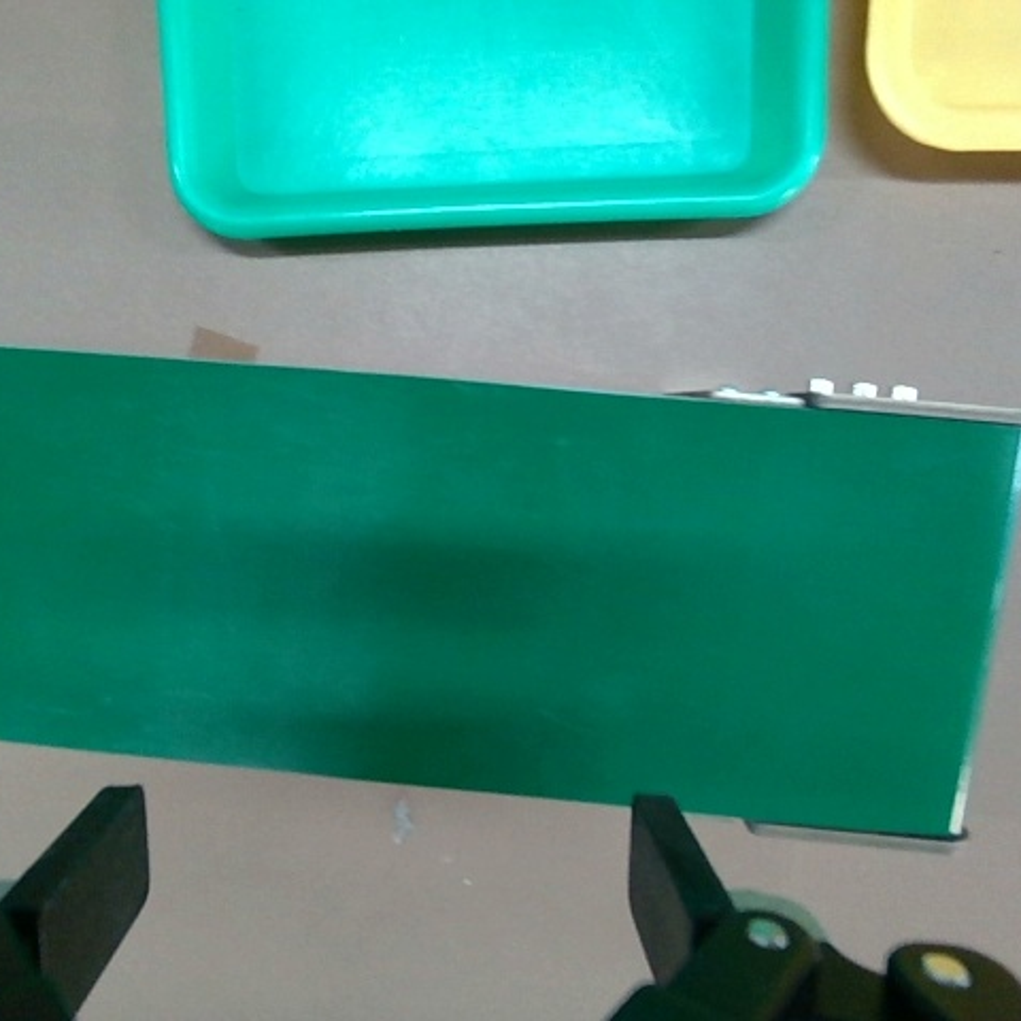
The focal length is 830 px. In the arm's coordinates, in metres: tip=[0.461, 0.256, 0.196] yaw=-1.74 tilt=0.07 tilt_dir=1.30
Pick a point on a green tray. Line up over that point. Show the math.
Green tray: pixel (320, 115)
Going straight down, the gripper lands at: (443, 641)
Gap right in the image ≈ -0.052 m
Gap up in the image ≈ 0.204 m
Image right, in the arm's axes = (cos(yaw), sin(yaw)) = (cos(-1.74), sin(-1.74)) = (-0.168, -0.986)
Image up, in the arm's axes = (-sin(yaw), cos(yaw)) = (0.986, -0.168)
Move = gap right × image right + gap up × image up = -0.052 × (-0.168, -0.986) + 0.204 × (0.986, -0.168) = (0.210, 0.017) m
Target = tip + move = (0.461, 0.256) + (0.210, 0.017) = (0.671, 0.273) m
Distance to move = √(0.210² + 0.017²) = 0.211 m
Already lined up (within 0.02 m)? 0.211 ≥ 0.02, so no
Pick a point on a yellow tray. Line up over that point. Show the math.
Yellow tray: pixel (971, 75)
Going straight down, the gripper lands at: (443, 641)
Gap right in the image ≈ 0.206 m
Gap up in the image ≈ 0.210 m
Image right, in the arm's axes = (cos(yaw), sin(yaw)) = (cos(-1.74), sin(-1.74)) = (-0.168, -0.986)
Image up, in the arm's axes = (-sin(yaw), cos(yaw)) = (0.986, -0.168)
Move = gap right × image right + gap up × image up = 0.206 × (-0.168, -0.986) + 0.210 × (0.986, -0.168) = (0.172, -0.238) m
Target = tip + move = (0.461, 0.256) + (0.172, -0.238) = (0.633, 0.018) m
Distance to move = √(0.172² + (-0.238)²) = 0.294 m
Already lined up (within 0.02 m)? 0.294 ≥ 0.02, so no
